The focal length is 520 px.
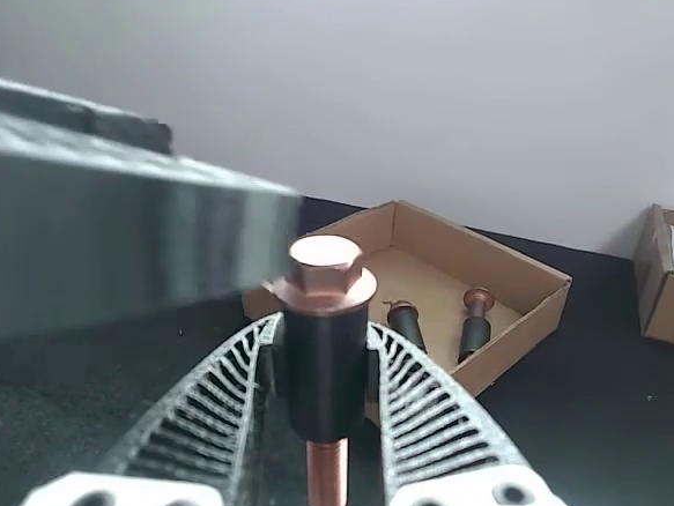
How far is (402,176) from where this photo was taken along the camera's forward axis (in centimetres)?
50.2

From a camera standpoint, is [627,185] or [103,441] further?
[627,185]

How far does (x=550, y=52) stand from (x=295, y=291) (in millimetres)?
377

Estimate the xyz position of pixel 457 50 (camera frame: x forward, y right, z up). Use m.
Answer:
(0.431, 0.100, 0.169)

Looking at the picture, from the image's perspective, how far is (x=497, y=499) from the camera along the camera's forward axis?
76mm

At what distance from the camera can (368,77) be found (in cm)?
47.2

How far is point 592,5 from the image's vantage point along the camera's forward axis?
37.9cm

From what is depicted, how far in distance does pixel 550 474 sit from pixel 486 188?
279 mm

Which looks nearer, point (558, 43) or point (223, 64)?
point (558, 43)

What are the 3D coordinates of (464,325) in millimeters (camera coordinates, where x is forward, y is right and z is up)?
(335, 83, -47)

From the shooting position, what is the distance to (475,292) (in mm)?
362

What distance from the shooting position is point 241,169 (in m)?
0.57

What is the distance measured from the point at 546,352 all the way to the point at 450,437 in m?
0.27

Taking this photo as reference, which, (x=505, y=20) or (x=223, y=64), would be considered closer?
(x=505, y=20)

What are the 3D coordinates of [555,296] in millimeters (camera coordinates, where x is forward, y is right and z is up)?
(329, 140, -28)

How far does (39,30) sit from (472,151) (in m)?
0.50

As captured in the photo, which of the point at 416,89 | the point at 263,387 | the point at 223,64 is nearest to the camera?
the point at 263,387

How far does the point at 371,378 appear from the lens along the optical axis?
0.408ft

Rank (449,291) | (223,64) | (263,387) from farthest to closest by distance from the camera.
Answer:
(223,64) → (449,291) → (263,387)

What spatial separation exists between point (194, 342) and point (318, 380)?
0.24 meters

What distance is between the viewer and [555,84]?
41.4 centimetres

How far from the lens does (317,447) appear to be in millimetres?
134

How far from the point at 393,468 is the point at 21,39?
2.313 feet
